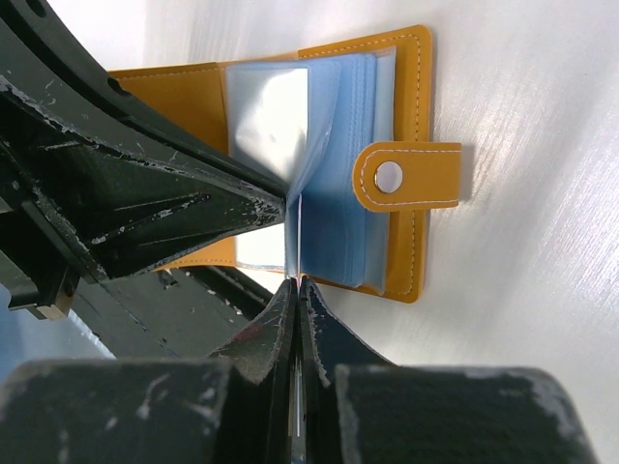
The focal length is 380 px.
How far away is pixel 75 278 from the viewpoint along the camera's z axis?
0.150 m

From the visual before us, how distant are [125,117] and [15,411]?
126 millimetres

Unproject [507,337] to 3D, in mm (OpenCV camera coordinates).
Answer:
(73, 38, 138)

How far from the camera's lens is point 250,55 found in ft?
0.595

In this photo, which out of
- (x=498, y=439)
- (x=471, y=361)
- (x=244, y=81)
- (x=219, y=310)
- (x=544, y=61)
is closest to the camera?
(x=498, y=439)

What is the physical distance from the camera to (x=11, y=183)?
114 mm

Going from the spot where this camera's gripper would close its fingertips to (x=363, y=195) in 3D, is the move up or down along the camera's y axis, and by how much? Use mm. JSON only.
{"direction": "up", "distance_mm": 33}

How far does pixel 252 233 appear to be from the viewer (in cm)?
18.6

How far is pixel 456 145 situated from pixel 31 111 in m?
0.130

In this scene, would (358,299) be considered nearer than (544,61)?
No

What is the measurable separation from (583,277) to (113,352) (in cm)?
32.0

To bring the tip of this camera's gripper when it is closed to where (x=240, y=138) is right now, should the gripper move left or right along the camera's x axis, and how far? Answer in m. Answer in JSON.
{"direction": "left", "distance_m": 0.028}

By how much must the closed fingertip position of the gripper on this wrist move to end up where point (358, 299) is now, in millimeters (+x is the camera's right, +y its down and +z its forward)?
(26, 9, 23)

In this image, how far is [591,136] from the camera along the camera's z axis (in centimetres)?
11.3

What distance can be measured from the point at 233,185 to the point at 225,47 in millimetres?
84

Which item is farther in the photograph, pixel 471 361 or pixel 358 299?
pixel 358 299

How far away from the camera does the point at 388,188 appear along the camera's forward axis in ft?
0.420

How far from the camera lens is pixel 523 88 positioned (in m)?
0.121

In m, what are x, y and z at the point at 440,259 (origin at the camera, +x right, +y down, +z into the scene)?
(0.051, 0.009, 0.147)

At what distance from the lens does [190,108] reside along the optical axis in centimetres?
18.2

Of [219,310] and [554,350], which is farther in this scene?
[219,310]

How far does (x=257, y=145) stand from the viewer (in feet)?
0.564

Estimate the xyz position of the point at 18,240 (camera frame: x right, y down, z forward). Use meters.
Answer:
(-0.099, 0.002, 0.128)

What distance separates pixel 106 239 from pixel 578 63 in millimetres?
170

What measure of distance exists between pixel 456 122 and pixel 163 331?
0.225m

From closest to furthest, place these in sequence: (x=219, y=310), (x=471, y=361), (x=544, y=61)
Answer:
(x=544, y=61), (x=471, y=361), (x=219, y=310)

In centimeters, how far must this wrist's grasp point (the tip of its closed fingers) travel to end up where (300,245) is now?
2.6
